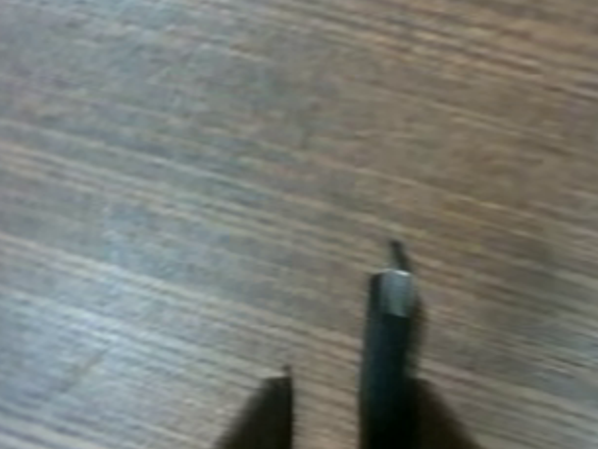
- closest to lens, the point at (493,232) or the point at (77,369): point at (493,232)
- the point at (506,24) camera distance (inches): 3.8
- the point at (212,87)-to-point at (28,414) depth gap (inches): 1.6
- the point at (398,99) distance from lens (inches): 4.2
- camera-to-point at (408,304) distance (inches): 4.7
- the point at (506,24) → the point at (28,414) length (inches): 5.3
